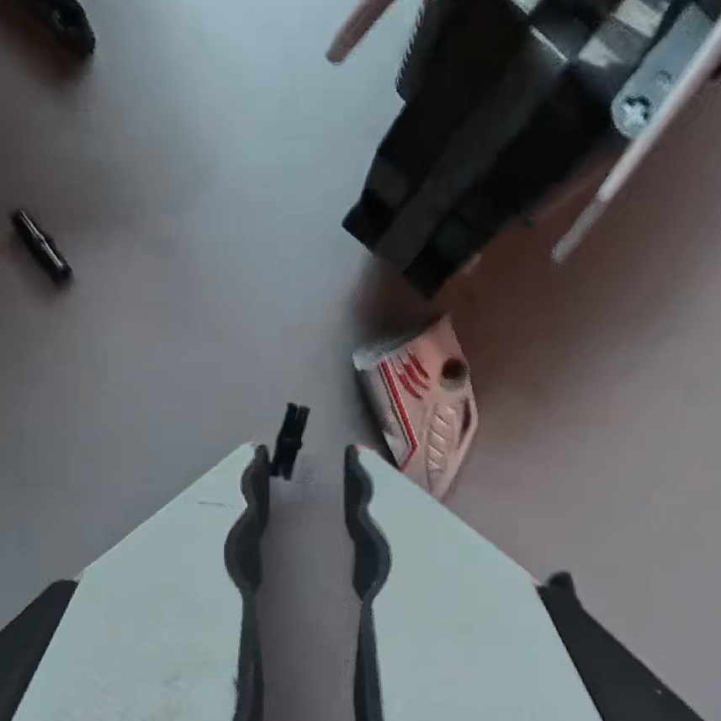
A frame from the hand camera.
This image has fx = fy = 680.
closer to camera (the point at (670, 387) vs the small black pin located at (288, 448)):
the small black pin located at (288, 448)
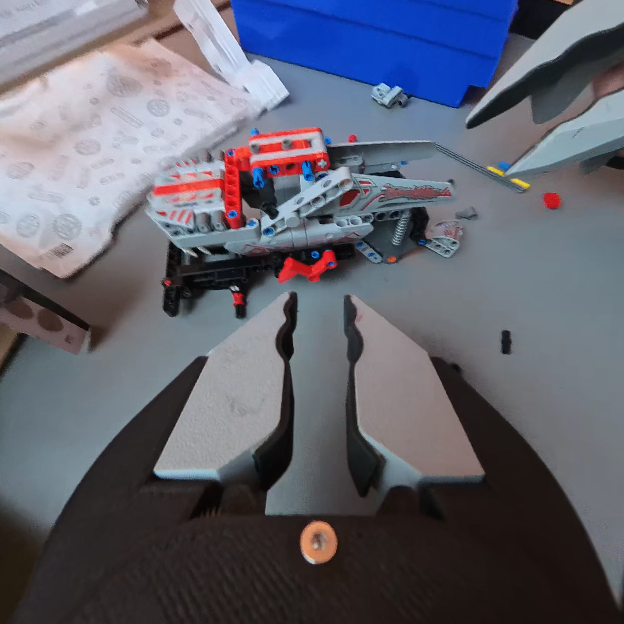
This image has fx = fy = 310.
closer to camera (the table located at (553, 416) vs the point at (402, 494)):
the point at (402, 494)
